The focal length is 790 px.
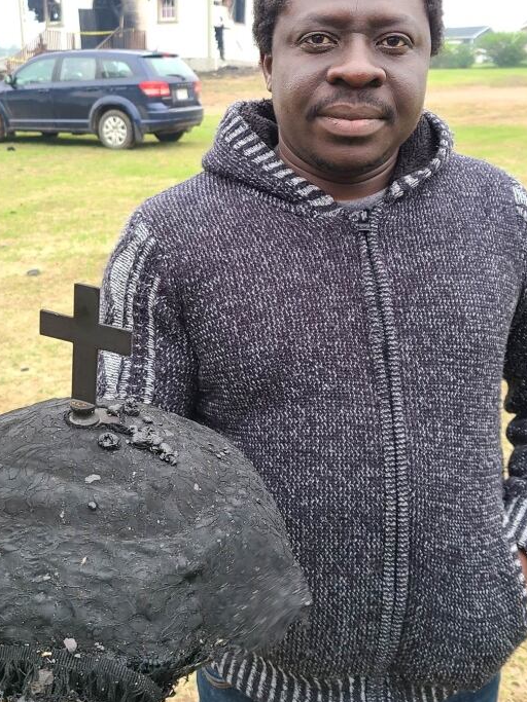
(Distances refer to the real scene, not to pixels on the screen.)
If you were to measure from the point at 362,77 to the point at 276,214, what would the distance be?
28 centimetres

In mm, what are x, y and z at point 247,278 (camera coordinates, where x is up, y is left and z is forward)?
(130, 28, 1388)

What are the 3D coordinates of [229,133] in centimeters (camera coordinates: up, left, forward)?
(43, 7, 153)

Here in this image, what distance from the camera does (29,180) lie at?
10.2 m

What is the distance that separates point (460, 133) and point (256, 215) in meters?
13.9

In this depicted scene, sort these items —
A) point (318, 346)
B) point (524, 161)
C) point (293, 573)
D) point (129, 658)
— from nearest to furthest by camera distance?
point (129, 658) < point (293, 573) < point (318, 346) < point (524, 161)

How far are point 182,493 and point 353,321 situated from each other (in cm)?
48

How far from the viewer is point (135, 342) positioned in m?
1.41

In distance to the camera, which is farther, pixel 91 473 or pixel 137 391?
pixel 137 391

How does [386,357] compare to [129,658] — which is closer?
[129,658]

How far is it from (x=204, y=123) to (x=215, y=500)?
51.1 ft

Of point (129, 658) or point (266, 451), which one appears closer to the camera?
point (129, 658)

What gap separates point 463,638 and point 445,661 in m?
0.05

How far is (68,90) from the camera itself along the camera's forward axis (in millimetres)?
12482

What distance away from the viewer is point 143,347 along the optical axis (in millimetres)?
1411

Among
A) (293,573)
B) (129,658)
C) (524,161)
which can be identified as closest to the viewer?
(129,658)

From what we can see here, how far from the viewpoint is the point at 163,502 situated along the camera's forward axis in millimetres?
1067

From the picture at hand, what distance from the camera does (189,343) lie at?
4.72 ft

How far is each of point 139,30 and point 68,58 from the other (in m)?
18.2

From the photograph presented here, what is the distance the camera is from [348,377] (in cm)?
138

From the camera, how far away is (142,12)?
2912cm

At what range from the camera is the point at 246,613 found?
1092 millimetres

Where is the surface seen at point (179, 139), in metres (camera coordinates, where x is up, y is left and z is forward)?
(3.68, 1.45, 13.51)
